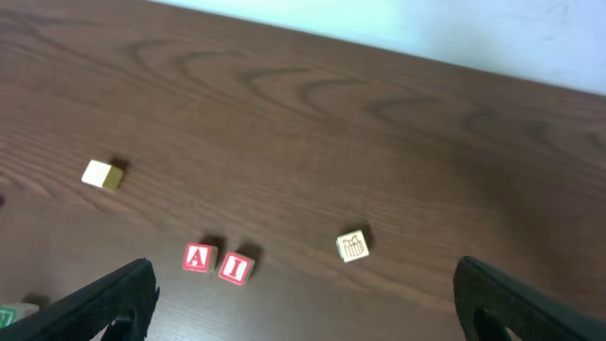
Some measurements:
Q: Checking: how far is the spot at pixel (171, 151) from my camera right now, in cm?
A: 43.8 cm
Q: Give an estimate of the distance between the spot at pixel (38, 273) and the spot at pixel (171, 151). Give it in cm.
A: 22.8 cm
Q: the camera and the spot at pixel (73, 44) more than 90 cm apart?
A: no
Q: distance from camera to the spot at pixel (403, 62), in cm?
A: 47.0 cm
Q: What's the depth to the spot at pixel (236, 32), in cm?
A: 49.6 cm
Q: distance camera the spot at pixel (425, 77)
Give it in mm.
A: 460 mm
